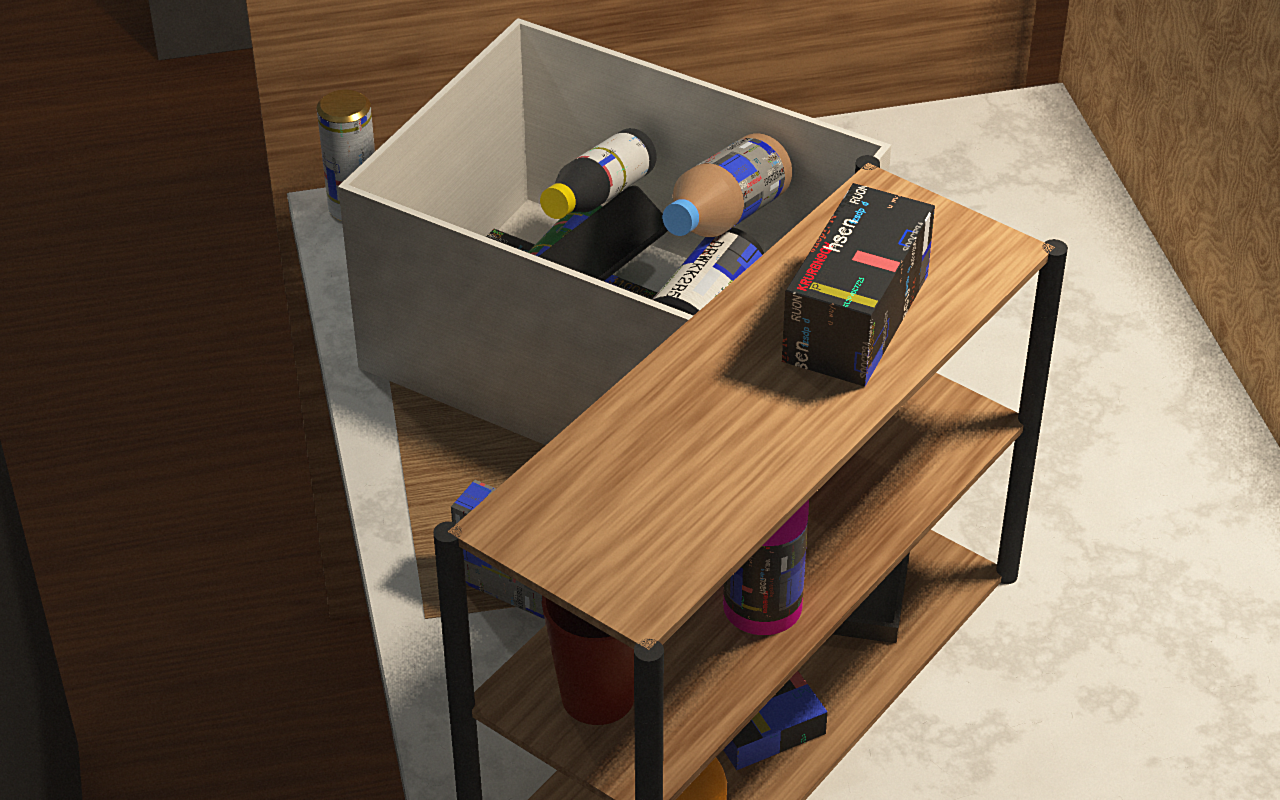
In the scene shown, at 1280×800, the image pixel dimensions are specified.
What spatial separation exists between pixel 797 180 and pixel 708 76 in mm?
461

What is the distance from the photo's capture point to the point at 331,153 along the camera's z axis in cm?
243.0

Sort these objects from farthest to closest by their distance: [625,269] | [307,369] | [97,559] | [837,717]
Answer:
[97,559], [307,369], [625,269], [837,717]

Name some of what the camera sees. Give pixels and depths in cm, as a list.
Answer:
- can [343,139]: 241.4 cm

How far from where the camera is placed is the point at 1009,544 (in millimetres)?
2097

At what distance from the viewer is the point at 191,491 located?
3.365 metres

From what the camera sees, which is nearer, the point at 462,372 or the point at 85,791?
the point at 462,372

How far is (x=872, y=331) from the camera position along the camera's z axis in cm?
173.9

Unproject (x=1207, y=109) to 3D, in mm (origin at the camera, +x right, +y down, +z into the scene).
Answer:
(531, -272, 2293)

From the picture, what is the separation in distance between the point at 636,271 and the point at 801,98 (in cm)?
45.1

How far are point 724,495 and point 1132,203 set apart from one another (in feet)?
3.190

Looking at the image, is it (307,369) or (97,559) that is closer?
(307,369)

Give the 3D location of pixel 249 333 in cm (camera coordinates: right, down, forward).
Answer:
(-57.3, -9.8, 360.0)

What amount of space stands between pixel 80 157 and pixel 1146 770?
2.420 meters

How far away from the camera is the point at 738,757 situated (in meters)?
1.963

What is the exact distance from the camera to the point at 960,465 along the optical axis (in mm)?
1968

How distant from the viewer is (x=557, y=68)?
7.789ft

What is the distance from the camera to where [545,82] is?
2.394m
